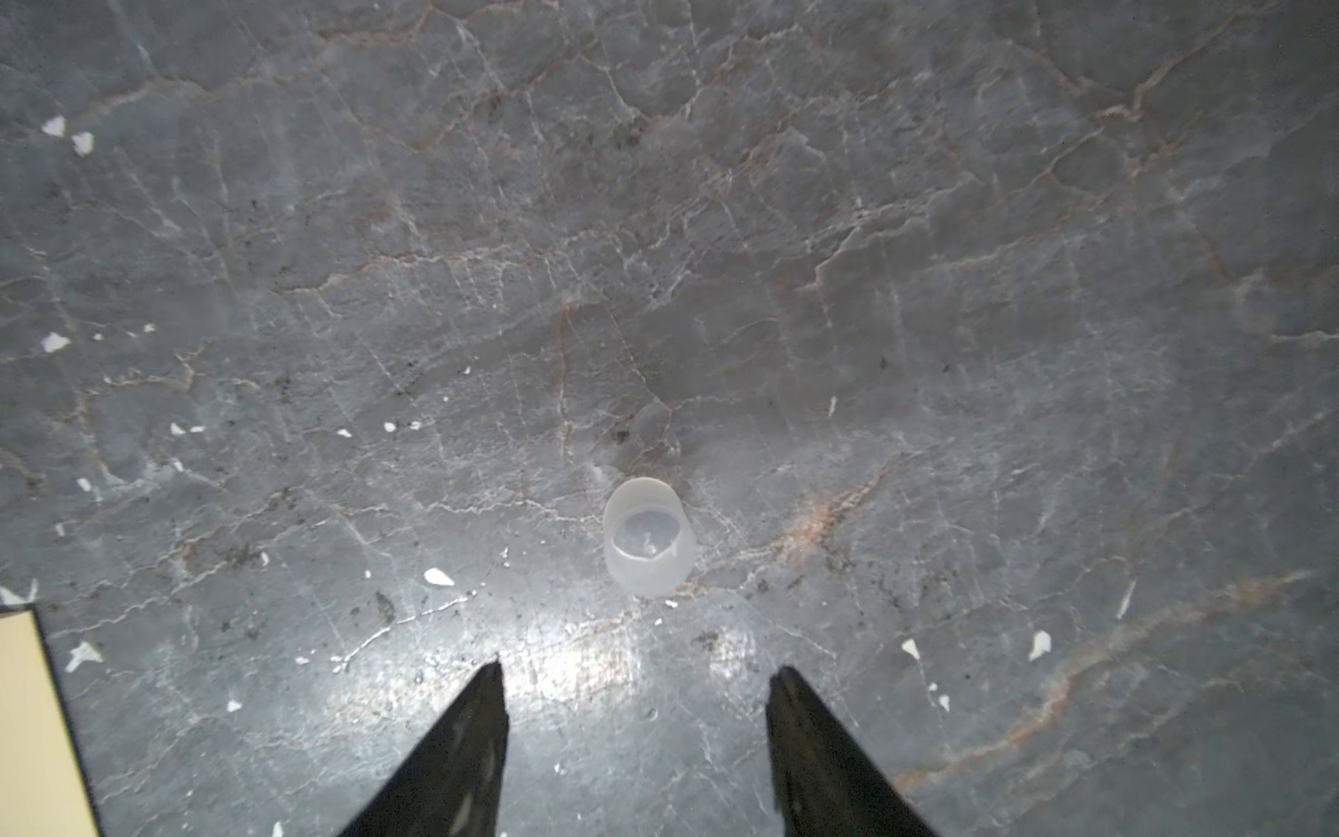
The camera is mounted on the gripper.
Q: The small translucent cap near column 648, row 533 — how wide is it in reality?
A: roughly 29 mm
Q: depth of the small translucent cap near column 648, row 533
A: roughly 151 mm
